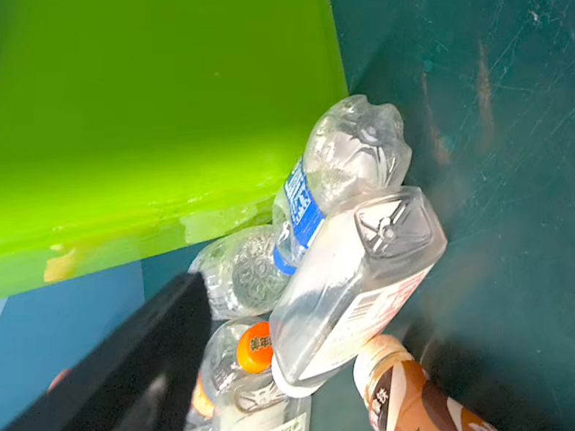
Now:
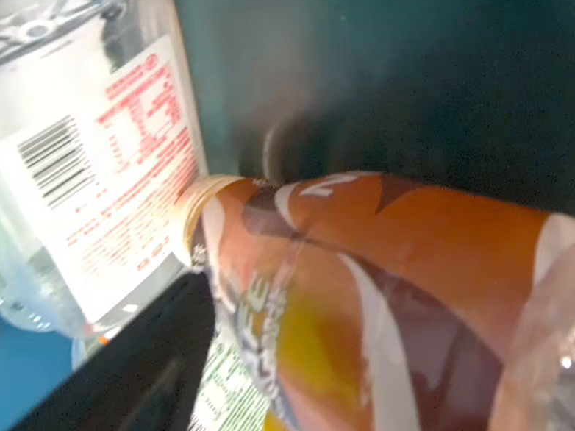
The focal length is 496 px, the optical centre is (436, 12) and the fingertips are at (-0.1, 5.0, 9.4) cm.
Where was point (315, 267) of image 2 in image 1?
out of view
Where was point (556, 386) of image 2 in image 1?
out of view
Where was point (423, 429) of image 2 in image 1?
out of view
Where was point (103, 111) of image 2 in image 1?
[392, 292]
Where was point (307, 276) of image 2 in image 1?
out of view
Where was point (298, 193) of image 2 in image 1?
[467, 422]
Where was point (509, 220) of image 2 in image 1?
out of view
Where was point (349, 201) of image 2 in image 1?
out of view
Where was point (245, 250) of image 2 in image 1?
out of view
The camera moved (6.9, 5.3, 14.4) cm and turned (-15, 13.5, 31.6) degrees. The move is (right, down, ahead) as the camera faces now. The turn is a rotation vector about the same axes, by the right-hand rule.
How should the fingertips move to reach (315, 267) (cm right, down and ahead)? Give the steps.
Same point in image 1: out of view, so can't triangulate
Depth by eye: about 10.6 cm
Right of the camera: about -2.6 cm
Down from the camera: about 5.1 cm
From the fingertips = (right, down, depth) - fingertips = (-2.6, 5.1, 10.6) - (-0.1, 5.0, 9.4) = (-2.5, 0.1, 1.2) cm
Between the fingers? maybe
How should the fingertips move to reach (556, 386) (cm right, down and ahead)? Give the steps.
Same point in image 1: out of view, so can't triangulate
Depth by eye: about 7.7 cm
Right of the camera: about 1.9 cm
Down from the camera: about 5.4 cm
From the fingertips = (right, down, depth) - fingertips = (1.9, 5.4, 7.7) - (-0.1, 5.0, 9.4) = (2.0, 0.4, -1.7) cm
Between the fingers? yes
